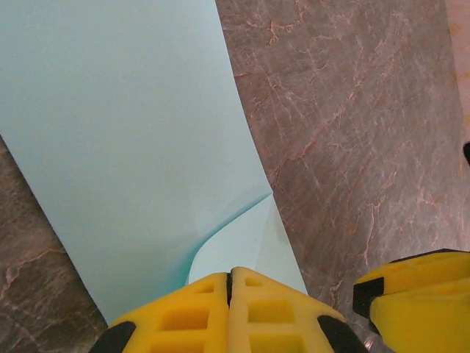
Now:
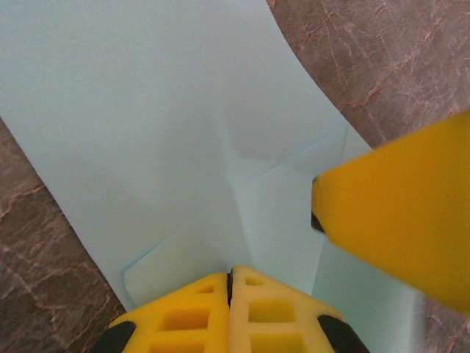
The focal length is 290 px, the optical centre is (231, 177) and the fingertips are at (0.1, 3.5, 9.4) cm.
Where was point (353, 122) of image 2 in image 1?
[292, 173]
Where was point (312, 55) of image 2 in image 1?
[259, 121]
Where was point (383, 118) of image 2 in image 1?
[316, 166]
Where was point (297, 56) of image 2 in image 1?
[248, 124]
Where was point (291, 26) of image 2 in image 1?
[243, 99]
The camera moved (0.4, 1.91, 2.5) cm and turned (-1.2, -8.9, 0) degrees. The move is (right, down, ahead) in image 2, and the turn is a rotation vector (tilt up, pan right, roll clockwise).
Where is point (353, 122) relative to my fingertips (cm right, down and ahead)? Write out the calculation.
Match in image 1: (292, 173)
Lens distortion: small
Corrected for the turn = (292, 173) rotated by (1.2, 8.9, 0) degrees = (341, 167)
Disparity in y = 167 - 122 = 45 px
Pixels from centre = 167 - 177 = -10 px
Depth = (focal length × move down - pixels from centre × move ahead) / disparity = (290 × 1.91 - (-10) × 2.5) / 45 = (553.9 - (-25)) / 45 = 578.9 / 45 = 12.9 cm
Right of the camera = (x - centre x) × depth / focal length = (353 - 231) × 12.9 / 290 = 5.4 cm
Down from the camera = (y - centre y) × depth / focal length = (122 - 177) × 12.9 / 290 = -2.4 cm
Offset = (right, down, depth) - fingertips = (5.4, -2.4, 12.9) - (0.1, 3.5, 9.4) = (5.3, -5.9, 3.5) cm
Would closing now pinch that exact spot? no
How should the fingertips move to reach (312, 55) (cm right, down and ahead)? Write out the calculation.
Match in image 1: (259, 121)
Lens distortion: small
Corrected for the turn = (259, 121) rotated by (1.2, 8.9, 0) degrees = (306, 113)
Disparity in y = 113 - 55 = 58 px
Pixels from centre = 113 - 177 = -64 px
Depth = (focal length × move down - pixels from centre × move ahead) / disparity = (290 × 1.91 - (-64) × 2.5) / 58 = (553.9 - (-160)) / 58 = 713.9 / 58 = 12.3 cm
Right of the camera = (x - centre x) × depth / focal length = (312 - 231) × 12.3 / 290 = 3.4 cm
Down from the camera = (y - centre y) × depth / focal length = (55 - 177) × 12.3 / 290 = -5.2 cm
Offset = (right, down, depth) - fingertips = (3.4, -5.2, 12.3) - (0.1, 3.5, 9.4) = (3.3, -8.7, 2.9) cm
Would closing now pinch that exact spot? no
